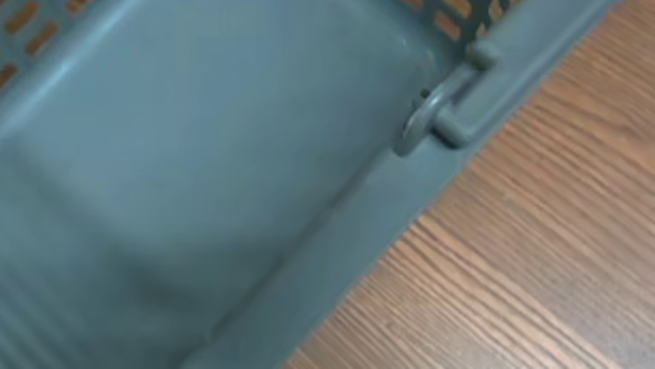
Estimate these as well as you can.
**Question:** Based on this photo, what's the distance between the surface at <203, 269> and the surface at <52, 325>? Reply in plain English.
**Answer:** The 3D distance between the surface at <203, 269> and the surface at <52, 325> comes to 10.0 cm.

**Question:** What's the distance to the surface at <506, 365> from the camera position? Reply in plain English.
**Answer:** The distance from the camera to the surface at <506, 365> is 40.5 cm.

**Question:** Distance from the surface at <624, 137> to the surface at <468, 259>? Reply in plain English.
**Answer:** The actual distance between the surface at <468, 259> and the surface at <624, 137> is close to 12.2 cm.

**Question:** the depth at the surface at <52, 325>? Reply in plain English.
**Answer:** From the viewpoint of this photo, the surface at <52, 325> is 40.7 cm away.

**Question:** Judging from the image, how far is the surface at <353, 107> from the surface at <45, 293>? Reply in plain English.
**Answer:** The 3D distance between the surface at <353, 107> and the surface at <45, 293> comes to 22.2 cm.

**Question:** i need the depth for the surface at <203, 269>
Reply in plain English.
**Answer:** The range from the camera to the surface at <203, 269> is 41.4 cm.

